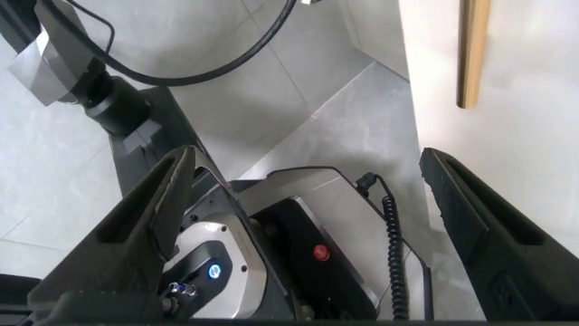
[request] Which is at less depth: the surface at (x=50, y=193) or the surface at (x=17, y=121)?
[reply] The surface at (x=17, y=121)
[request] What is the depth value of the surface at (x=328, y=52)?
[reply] 84.2 cm
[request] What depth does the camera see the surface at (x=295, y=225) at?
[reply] 56.2 cm
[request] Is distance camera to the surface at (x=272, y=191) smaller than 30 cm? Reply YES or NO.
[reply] NO
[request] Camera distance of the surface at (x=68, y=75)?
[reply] 36.7 cm
